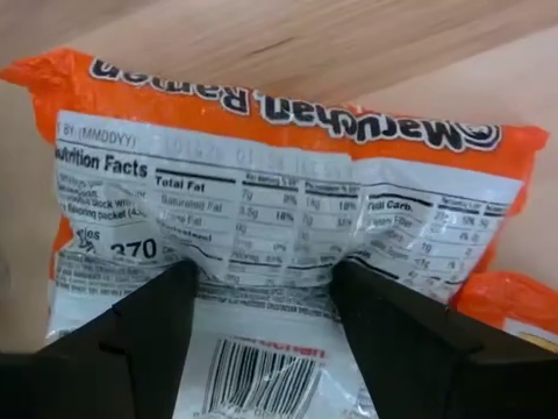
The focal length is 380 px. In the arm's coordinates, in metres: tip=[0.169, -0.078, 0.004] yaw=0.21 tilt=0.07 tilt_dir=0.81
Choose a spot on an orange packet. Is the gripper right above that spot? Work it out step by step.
Orange packet: at (286, 221)
Where the gripper would land: (265, 278)
Offset right in the picture ~ 0.003 m
Offset up in the picture ~ 0.021 m
Picture right, in the arm's axes = (cos(yaw), sin(yaw)) = (cos(0.21), sin(0.21)) = (0.978, 0.208)
Picture up, in the arm's axes = (-sin(yaw), cos(yaw)) = (-0.208, 0.978)
Move = offset right * picture right + offset up * picture up = 0.003 * (0.978, 0.208) + 0.021 * (-0.208, 0.978) = (-0.001, 0.021) m
New position = tip + move = (0.169, -0.078) + (-0.001, 0.021) = (0.168, -0.057) m
Distance to move = sqrt((-0.001)**2 + 0.021**2) = 0.021 m
Lined up (within 0.02 m)? 0.021 >= 0.02, so no
